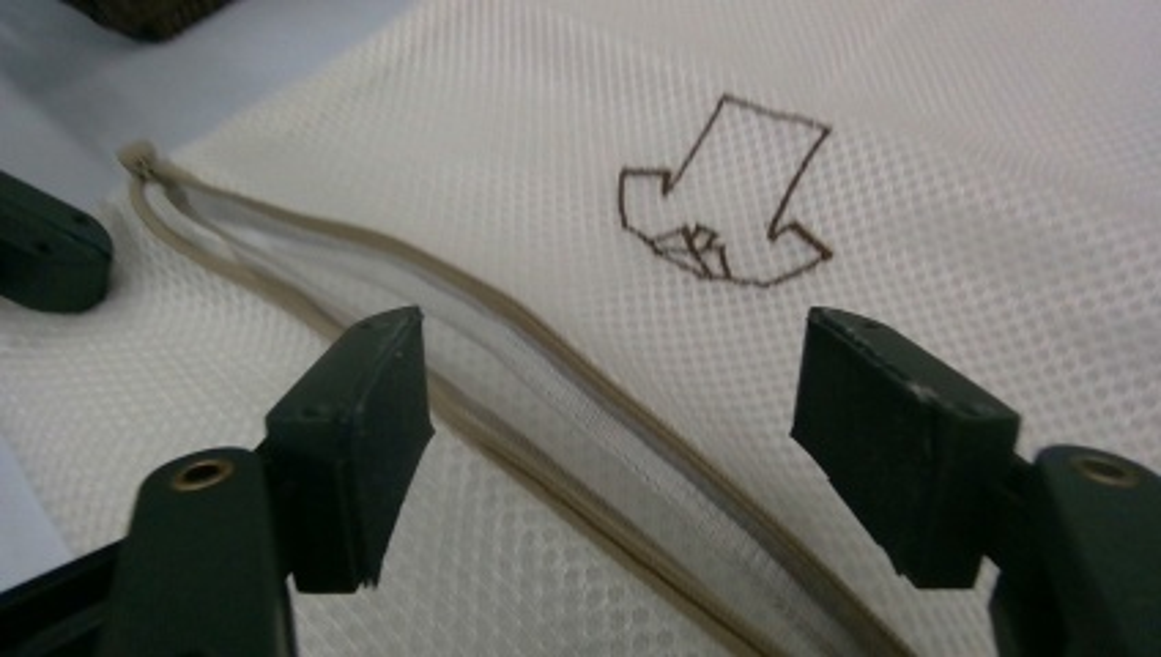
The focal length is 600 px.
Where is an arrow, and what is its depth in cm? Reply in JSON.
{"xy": [726, 192], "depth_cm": 17.0}
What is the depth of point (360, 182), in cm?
18.1
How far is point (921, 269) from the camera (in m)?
0.152
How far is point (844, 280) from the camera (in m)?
0.152
